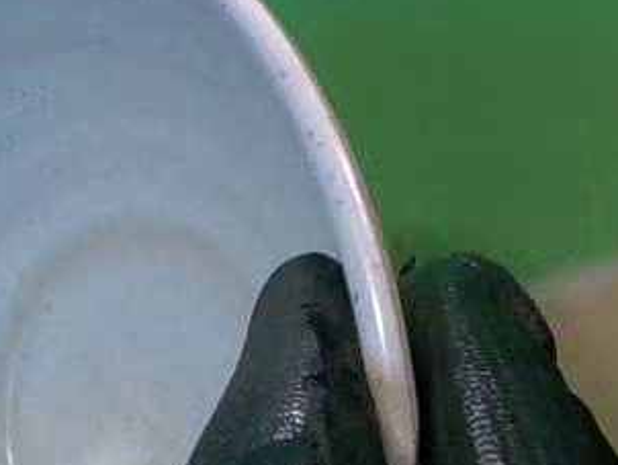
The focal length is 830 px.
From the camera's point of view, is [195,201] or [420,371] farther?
[195,201]

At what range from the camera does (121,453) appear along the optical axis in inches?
5.58

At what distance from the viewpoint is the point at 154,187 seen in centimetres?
13.9

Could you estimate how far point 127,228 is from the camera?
144mm

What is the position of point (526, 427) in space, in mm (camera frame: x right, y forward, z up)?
(17, 65, -15)

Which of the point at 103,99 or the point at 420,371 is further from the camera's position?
the point at 103,99

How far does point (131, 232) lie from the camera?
14.4 cm

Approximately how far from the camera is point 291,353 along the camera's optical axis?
73mm

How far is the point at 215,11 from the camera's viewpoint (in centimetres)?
8.8

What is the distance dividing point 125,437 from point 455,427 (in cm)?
8.8

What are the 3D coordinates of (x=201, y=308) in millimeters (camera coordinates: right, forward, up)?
(-17, 134, -12)

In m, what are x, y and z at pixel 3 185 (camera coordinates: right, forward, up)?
(-0.056, 0.154, 0.009)

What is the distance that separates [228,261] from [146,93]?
0.097ft

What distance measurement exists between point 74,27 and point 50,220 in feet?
0.125

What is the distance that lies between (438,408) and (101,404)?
0.089 metres

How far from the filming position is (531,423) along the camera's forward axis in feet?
0.214

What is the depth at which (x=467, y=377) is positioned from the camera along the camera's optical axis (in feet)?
0.229

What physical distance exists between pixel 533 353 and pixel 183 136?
0.075m

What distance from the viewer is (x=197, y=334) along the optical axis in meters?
0.135
